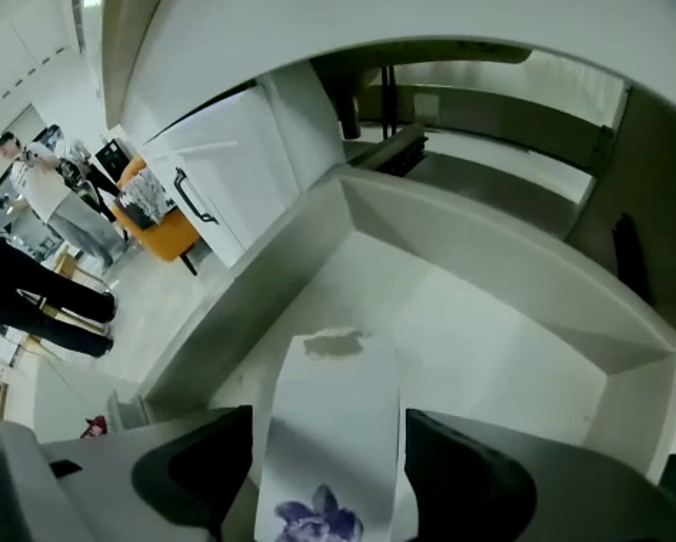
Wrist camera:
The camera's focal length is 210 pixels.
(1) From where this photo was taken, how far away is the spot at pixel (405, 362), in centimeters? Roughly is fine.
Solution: 12 cm.
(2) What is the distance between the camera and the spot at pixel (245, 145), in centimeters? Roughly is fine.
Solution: 15 cm.
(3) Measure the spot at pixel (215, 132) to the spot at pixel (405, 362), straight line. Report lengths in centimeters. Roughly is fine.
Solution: 24 cm.
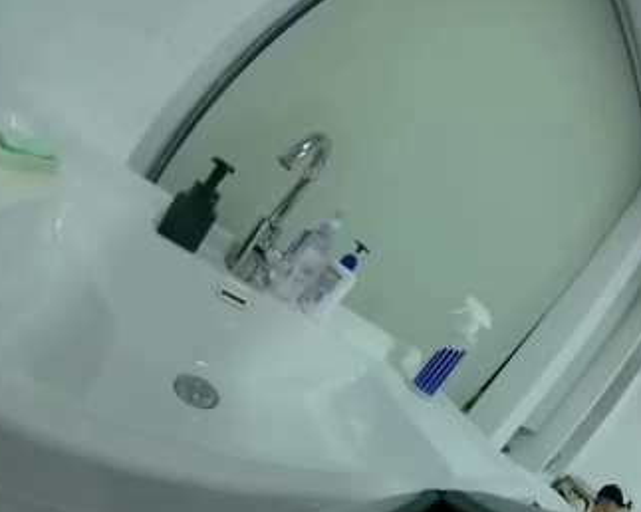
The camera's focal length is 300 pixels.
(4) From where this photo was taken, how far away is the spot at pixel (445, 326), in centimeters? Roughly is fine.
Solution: 105 cm.
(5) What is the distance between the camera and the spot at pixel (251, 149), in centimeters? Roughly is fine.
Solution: 75 cm.
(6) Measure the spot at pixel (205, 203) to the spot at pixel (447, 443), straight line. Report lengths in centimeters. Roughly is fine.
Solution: 53 cm.
